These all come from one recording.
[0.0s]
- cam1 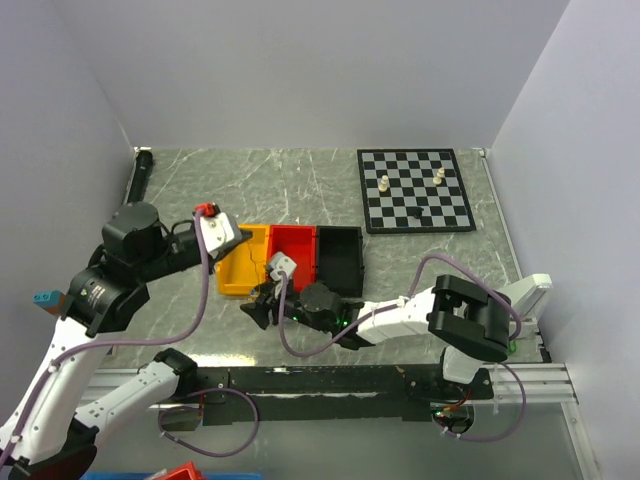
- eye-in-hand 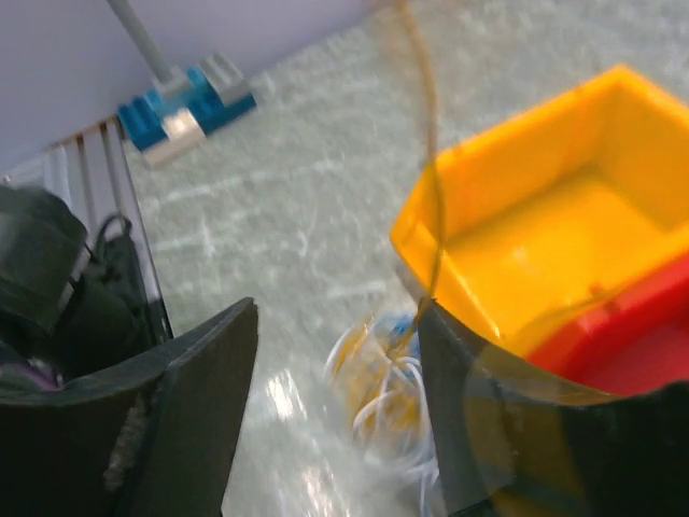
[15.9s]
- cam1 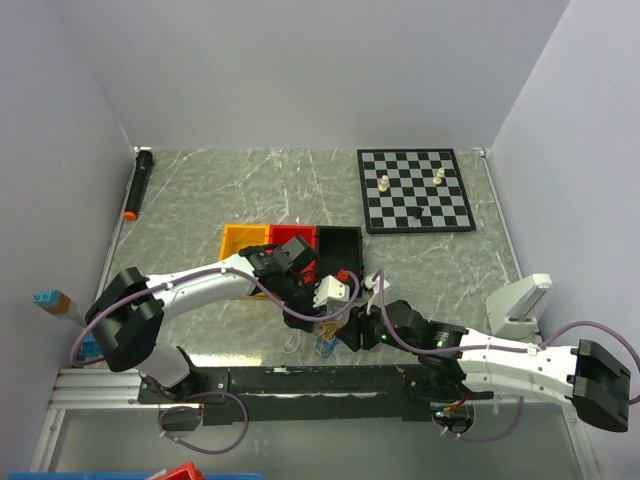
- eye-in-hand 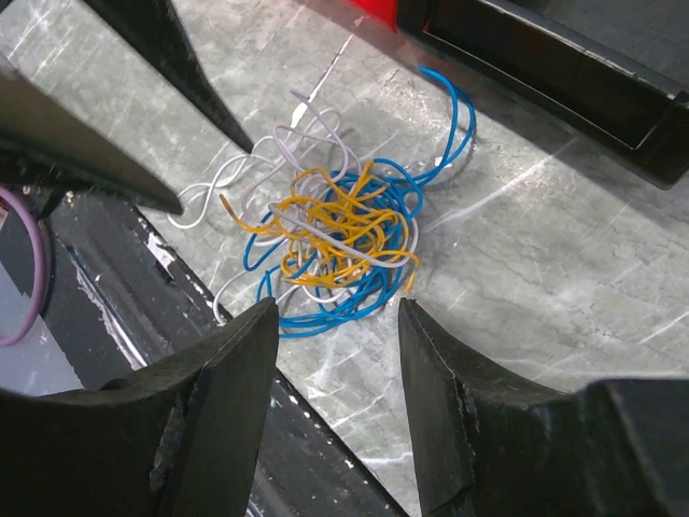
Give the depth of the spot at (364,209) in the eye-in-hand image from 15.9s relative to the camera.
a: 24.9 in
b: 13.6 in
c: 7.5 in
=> c
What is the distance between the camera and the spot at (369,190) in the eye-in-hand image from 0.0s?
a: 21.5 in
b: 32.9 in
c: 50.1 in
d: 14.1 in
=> d
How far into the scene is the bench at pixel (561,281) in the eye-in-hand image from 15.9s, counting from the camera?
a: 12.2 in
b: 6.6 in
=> b
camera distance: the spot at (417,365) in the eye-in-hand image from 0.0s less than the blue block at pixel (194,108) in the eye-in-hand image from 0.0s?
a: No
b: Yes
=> b
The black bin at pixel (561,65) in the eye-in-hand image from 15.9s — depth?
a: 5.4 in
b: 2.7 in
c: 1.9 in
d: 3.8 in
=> a
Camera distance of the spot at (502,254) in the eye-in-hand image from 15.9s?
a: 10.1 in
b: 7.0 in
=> b
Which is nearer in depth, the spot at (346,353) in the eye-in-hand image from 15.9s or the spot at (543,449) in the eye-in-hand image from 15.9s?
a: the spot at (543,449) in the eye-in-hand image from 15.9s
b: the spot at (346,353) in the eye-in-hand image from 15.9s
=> a
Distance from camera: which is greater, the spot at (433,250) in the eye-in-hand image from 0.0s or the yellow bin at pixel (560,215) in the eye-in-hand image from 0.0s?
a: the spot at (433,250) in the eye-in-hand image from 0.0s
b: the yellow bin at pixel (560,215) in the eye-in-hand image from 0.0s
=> b
